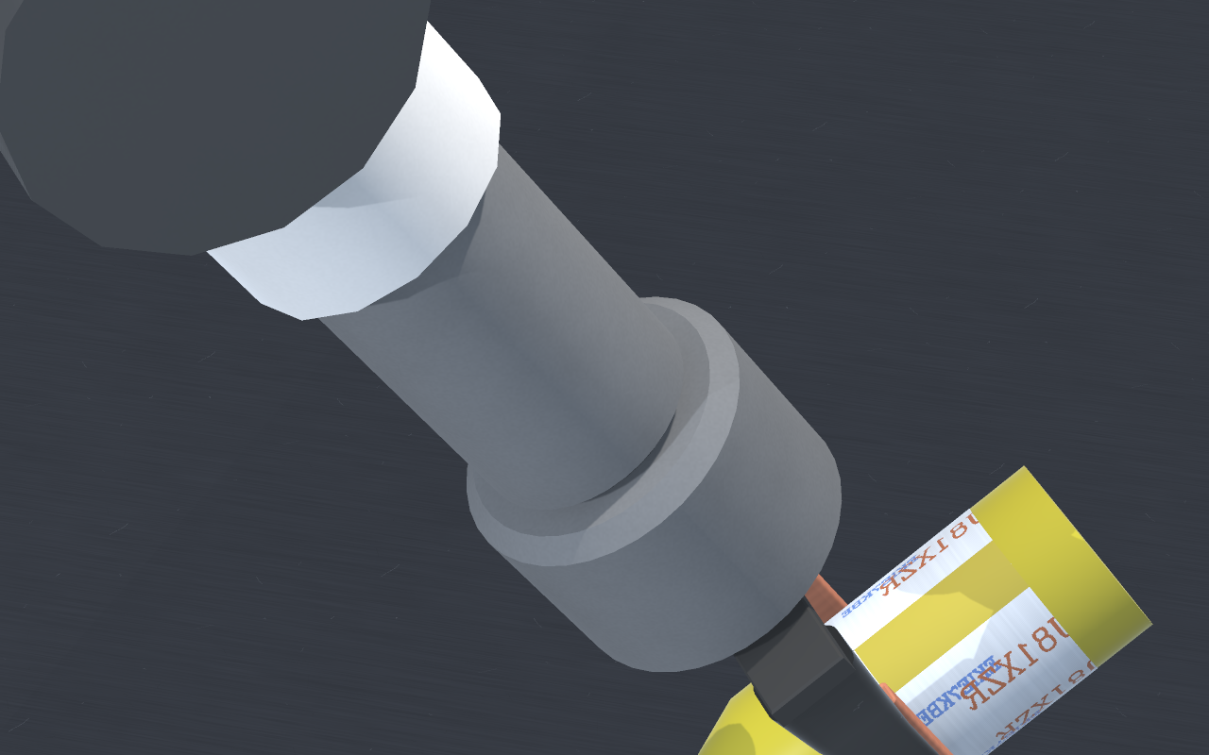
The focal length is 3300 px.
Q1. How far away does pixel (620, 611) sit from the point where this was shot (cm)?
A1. 63.5 cm

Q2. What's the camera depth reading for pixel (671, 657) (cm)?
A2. 64.7 cm

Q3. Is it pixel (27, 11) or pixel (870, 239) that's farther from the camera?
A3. pixel (870, 239)

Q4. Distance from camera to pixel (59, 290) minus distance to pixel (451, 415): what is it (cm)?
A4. 153.9 cm

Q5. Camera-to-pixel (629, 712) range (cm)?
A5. 184.0 cm

